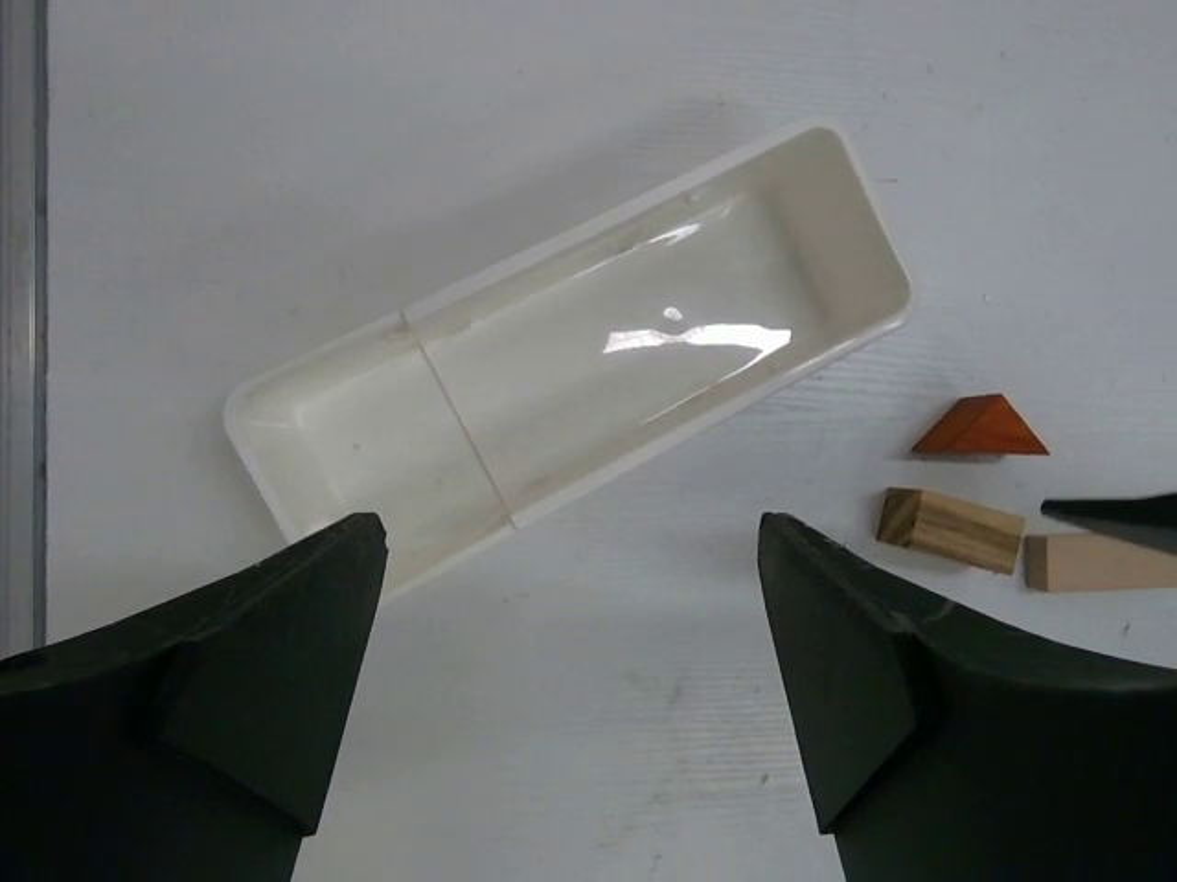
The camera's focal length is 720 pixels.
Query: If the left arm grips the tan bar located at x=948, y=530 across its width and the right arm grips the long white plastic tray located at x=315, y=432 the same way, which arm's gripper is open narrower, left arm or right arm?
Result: left arm
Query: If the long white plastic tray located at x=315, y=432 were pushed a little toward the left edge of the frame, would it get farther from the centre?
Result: yes
